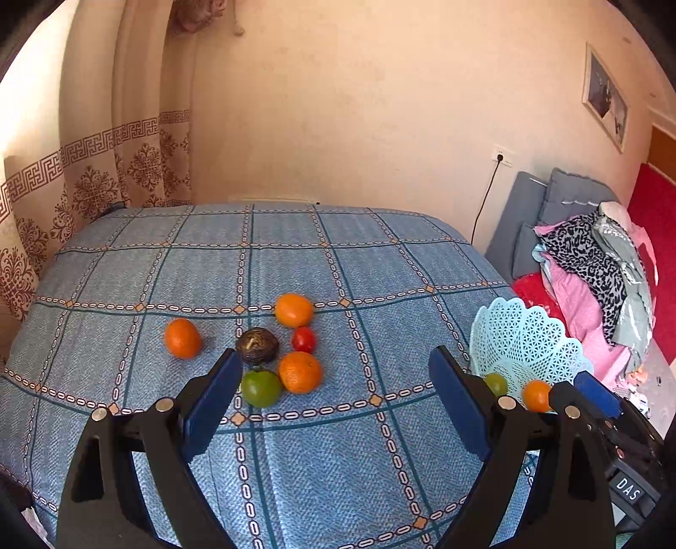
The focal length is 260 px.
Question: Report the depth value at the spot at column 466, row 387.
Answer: 3.1 inches

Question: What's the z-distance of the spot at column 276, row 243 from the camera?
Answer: 15.6 inches

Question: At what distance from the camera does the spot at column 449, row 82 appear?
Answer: 33.6 inches

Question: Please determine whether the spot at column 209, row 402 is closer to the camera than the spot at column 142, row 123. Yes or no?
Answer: Yes

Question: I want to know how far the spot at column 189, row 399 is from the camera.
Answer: 2.7 inches

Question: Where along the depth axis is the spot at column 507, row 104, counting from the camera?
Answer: 36.1 inches

